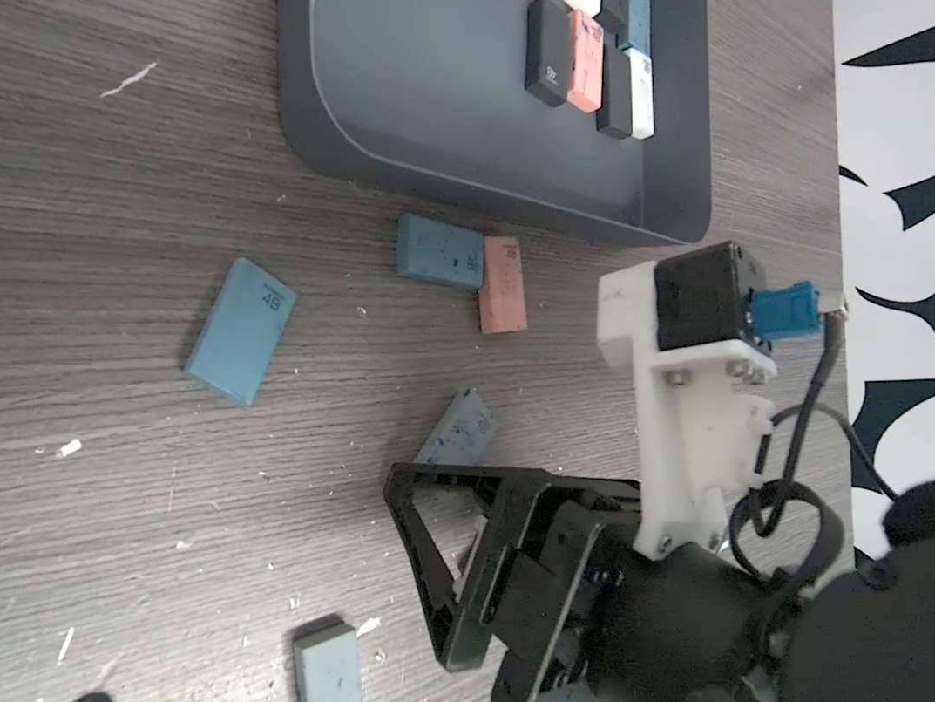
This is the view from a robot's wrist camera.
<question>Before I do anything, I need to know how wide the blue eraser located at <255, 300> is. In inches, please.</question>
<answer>1.0 inches</answer>
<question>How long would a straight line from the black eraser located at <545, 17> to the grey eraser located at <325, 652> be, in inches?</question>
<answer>12.1 inches</answer>
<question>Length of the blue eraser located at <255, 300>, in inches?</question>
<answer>1.8 inches</answer>
